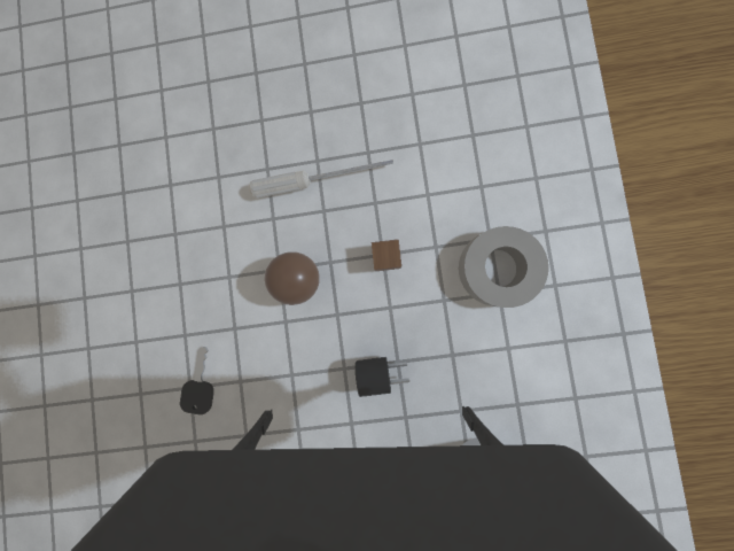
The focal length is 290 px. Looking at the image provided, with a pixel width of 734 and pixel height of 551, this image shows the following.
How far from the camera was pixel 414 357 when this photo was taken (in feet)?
0.793

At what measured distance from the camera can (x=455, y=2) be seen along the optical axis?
0.256 metres

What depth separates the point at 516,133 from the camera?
9.71 inches

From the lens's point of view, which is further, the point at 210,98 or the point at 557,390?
the point at 210,98

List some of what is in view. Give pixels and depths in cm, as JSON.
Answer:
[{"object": "block", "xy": [387, 255], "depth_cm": 22.6}, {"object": "screwdriver", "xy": [298, 180], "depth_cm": 24.1}, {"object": "ball", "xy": [291, 278], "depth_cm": 20.9}, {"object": "plug", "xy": [375, 377], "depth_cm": 21.8}, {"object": "key", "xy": [197, 389], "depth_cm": 24.8}]

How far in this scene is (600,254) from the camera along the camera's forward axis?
0.237 meters

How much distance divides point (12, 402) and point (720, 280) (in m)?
1.622

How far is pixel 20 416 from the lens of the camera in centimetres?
26.1

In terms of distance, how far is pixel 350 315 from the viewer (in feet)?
0.810

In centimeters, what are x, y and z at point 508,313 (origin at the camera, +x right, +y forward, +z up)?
(11.8, 23.9, -3.2)

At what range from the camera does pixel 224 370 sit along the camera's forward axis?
0.824 ft

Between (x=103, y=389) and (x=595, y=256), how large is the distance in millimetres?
443

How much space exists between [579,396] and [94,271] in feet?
1.433

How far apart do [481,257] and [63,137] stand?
1.312 ft

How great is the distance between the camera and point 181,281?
0.846 feet

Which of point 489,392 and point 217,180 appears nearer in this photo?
point 489,392

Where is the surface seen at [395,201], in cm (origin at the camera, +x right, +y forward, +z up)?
(2.5, 25.0, 6.5)

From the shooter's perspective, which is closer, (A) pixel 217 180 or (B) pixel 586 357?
(B) pixel 586 357
